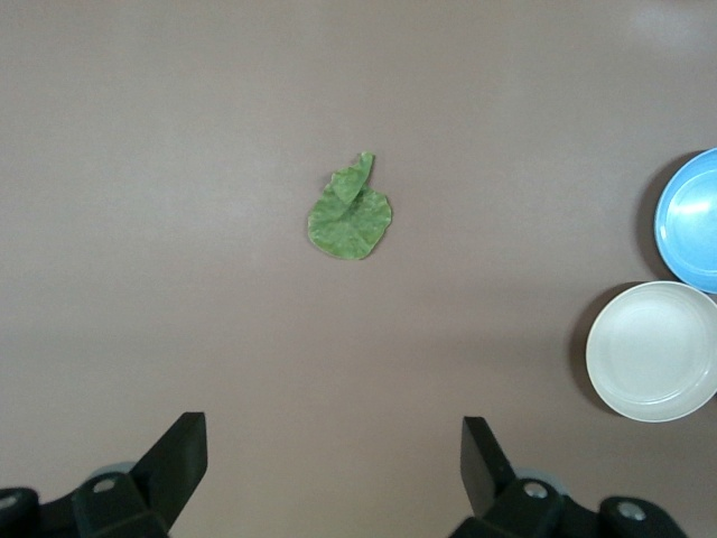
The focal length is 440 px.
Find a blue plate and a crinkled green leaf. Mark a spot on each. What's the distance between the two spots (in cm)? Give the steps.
Blue plate: pixel (686, 215), depth: about 58.6 cm
Crinkled green leaf: pixel (350, 218), depth: about 59.6 cm
Gap across the image: about 45.8 cm
Depth gap = 59.6 - 58.6 = 1.0 cm
Distance = sqrt(gap across the image^2 + depth gap^2) = sqrt(45.8^2 + 1.0^2) = 45.8 cm
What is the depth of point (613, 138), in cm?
58.9
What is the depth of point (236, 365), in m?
0.620
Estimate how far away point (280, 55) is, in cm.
58.5
